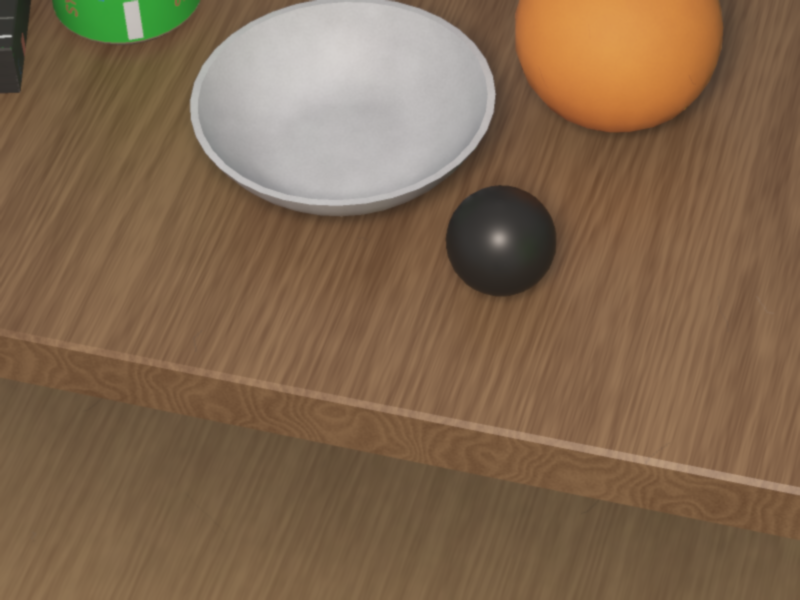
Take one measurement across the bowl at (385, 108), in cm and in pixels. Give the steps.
Actual span ≈ 12.1 cm
Edge pixels: (191, 108), (493, 108)
Apparent span = 493 - 191 = 302 px
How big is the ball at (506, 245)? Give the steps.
Actual span ≈ 4.2 cm
Edge pixels: (462, 201), (539, 279)
Apparent span = √((539 - 462)² + (279 - 201)²) = 110 px
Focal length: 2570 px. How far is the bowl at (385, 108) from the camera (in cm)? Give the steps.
Distance = focal length × actual span / apparent span = 2570 × 12.1 / 302 = 103.0 cm
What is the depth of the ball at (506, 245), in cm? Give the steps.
Distance = focal length × actual span / apparent span = 2570 × 4.2 / 110 = 98.1 cm
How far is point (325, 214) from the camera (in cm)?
100.7
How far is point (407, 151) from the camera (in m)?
1.051
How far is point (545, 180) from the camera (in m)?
1.042
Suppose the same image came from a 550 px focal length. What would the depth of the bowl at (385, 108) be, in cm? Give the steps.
Distance = focal length × actual span / apparent span = 550 × 12.1 / 302 = 22.0 cm
